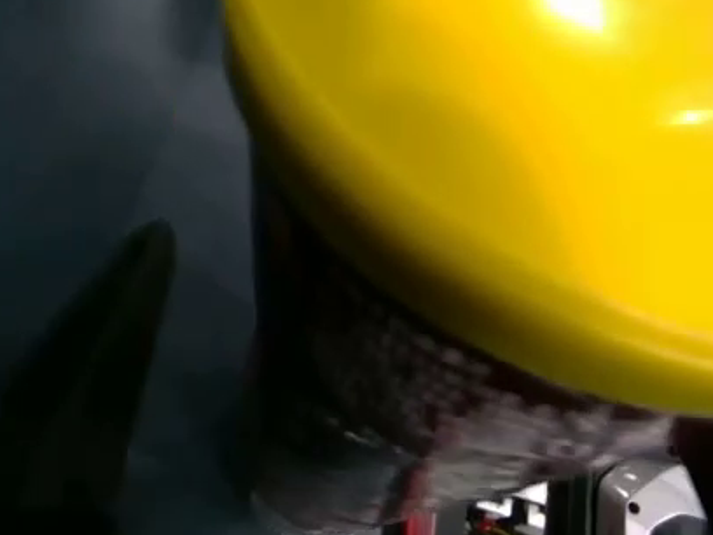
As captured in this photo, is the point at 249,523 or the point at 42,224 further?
the point at 42,224

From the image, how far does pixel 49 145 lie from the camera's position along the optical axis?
271mm

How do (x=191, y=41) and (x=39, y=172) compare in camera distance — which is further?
(x=191, y=41)

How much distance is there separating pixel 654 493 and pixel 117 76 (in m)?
0.416

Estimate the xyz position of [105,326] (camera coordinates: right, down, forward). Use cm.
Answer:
(-4.1, 1.0, 9.3)

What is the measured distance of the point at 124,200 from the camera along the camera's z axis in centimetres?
26.4

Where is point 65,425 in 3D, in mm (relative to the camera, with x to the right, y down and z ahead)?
(-41, 22, 80)

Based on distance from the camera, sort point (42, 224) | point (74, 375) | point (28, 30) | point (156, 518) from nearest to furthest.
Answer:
point (74, 375)
point (156, 518)
point (42, 224)
point (28, 30)

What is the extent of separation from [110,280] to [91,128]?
209mm

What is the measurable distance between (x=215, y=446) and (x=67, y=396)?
14.9 cm

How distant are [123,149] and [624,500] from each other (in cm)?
37.3

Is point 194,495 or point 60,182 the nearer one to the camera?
point 194,495

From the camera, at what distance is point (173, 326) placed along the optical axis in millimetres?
238

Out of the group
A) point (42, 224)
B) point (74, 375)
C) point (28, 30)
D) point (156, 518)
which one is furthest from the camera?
point (28, 30)

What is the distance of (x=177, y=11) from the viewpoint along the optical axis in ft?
1.085

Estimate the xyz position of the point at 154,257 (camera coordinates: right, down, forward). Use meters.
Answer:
(-0.040, -0.002, 0.113)

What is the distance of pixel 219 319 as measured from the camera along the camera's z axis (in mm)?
244

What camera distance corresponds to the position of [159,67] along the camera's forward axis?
1.007 ft

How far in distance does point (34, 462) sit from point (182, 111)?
252mm

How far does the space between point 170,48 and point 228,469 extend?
0.746 ft

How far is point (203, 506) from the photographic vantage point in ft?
0.686

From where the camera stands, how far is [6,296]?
0.232m

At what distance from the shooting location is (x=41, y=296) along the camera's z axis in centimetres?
23.5
